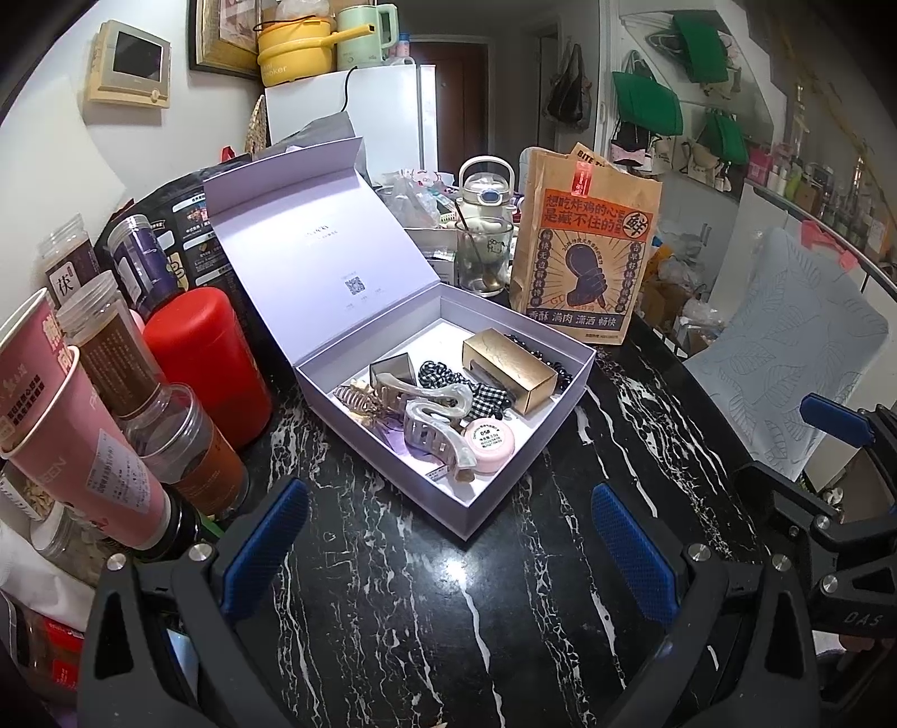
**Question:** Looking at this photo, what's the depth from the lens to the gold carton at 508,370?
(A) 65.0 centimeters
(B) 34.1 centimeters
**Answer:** (B) 34.1 centimeters

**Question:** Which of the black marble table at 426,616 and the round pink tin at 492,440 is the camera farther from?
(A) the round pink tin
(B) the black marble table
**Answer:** (A) the round pink tin

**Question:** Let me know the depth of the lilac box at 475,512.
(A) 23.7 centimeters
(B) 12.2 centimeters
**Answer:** (A) 23.7 centimeters

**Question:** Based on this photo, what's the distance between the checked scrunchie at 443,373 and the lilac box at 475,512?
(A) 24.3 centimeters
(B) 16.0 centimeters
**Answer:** (B) 16.0 centimeters

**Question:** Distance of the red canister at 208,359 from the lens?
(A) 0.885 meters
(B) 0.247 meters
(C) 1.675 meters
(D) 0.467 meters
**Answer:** (B) 0.247 meters

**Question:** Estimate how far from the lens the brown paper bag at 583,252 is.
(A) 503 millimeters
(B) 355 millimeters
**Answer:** (B) 355 millimeters

